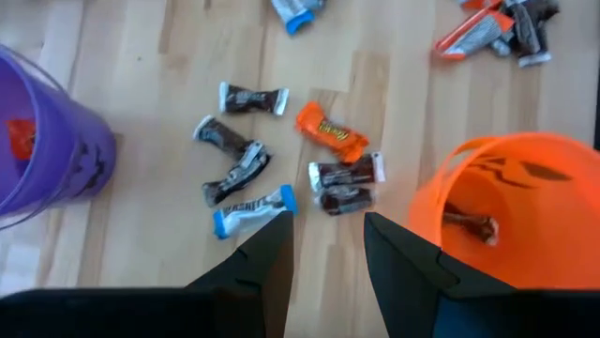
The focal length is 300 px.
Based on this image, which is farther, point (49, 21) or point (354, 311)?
point (49, 21)

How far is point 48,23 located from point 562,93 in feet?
1.934

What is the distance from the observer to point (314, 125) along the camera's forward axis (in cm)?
32.1

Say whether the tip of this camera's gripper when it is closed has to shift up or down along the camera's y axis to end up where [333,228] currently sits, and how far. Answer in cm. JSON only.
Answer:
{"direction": "down", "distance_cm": 4.2}

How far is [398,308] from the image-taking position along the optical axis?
0.078 meters

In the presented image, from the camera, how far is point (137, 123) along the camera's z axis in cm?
33.7

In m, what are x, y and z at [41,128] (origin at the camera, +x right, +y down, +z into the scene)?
(-0.191, -0.032, 0.220)

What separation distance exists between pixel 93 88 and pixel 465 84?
0.420 m

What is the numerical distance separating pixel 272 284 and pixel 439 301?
0.034 metres

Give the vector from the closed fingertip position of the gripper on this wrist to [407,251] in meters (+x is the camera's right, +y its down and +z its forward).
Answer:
(0.016, 0.000, -0.035)

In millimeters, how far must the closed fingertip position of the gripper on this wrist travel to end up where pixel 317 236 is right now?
223

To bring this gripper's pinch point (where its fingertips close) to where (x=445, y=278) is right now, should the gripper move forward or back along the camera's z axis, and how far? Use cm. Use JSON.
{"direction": "back", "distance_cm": 4.8}

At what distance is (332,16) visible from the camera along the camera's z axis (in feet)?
1.131

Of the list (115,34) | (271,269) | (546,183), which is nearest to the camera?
(271,269)

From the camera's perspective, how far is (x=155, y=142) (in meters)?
0.336

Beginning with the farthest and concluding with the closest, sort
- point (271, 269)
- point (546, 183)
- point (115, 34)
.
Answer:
point (115, 34) > point (546, 183) > point (271, 269)

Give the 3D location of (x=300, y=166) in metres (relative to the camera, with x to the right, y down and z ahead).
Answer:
(-0.002, -0.006, 0.332)

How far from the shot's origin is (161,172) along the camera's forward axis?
1.094 feet

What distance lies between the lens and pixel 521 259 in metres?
0.294

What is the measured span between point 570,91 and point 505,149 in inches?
6.96

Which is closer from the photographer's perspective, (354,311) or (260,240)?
(260,240)

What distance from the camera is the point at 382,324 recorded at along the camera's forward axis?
1.054 feet

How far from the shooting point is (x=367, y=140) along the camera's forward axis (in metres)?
0.324

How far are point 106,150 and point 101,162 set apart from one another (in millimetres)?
15

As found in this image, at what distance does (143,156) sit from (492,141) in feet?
1.097

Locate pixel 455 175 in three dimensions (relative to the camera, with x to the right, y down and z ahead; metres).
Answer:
(0.108, 0.002, 0.214)
